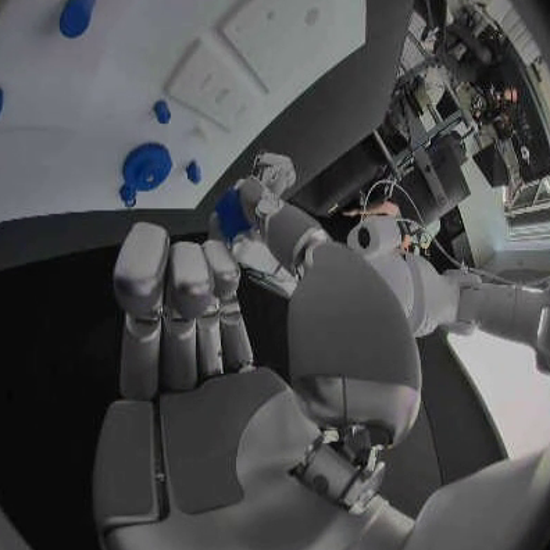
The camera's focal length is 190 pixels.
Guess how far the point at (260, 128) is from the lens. 0.255 m
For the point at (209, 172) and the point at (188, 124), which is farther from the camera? the point at (209, 172)
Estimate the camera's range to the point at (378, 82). 0.278 m
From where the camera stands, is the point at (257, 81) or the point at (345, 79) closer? the point at (257, 81)
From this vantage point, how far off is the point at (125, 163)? 0.149 m
